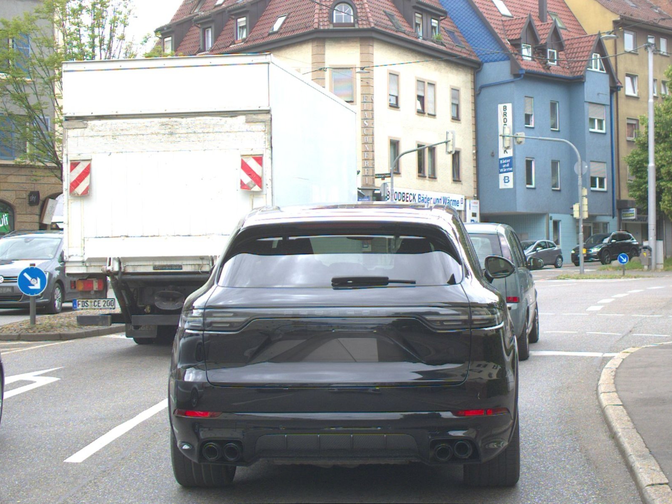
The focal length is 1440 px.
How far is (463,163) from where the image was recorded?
7492 cm

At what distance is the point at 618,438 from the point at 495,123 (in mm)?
67940

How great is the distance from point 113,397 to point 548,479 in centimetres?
556

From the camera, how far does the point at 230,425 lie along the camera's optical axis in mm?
7541

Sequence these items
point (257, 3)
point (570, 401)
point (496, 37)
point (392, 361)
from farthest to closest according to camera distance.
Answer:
1. point (496, 37)
2. point (257, 3)
3. point (570, 401)
4. point (392, 361)

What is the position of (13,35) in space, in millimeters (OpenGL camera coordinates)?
(-11382, 7580, -50830)

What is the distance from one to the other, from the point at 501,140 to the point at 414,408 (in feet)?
232

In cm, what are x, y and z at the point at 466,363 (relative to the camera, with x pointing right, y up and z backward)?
(67, -57, -740)

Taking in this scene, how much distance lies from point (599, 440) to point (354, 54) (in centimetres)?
5864

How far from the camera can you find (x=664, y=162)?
62.2 metres

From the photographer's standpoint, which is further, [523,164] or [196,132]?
[523,164]

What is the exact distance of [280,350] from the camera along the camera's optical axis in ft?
24.4

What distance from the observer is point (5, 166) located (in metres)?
55.1

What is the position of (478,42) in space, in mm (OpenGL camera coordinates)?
(7676, 11208, -77399)

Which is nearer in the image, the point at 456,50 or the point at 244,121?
the point at 244,121

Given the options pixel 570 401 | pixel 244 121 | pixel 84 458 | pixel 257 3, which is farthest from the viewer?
pixel 257 3

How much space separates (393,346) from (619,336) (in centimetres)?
1334

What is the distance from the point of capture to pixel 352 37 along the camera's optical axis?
6786 centimetres

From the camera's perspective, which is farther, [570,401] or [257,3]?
[257,3]

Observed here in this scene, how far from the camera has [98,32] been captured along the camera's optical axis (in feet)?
162

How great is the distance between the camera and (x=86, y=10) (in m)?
48.9

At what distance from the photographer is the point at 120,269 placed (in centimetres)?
1666

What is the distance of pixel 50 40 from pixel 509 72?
33.2 metres
